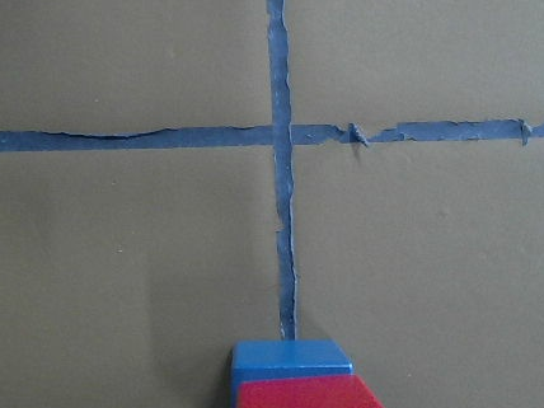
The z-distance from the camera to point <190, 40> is 293 millimeters.
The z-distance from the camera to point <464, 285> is 296 millimeters.
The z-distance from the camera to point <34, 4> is 289 millimeters.
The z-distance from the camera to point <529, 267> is 298 millimeters.
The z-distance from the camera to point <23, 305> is 285 millimeters.
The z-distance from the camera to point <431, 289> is 295 millimeters.
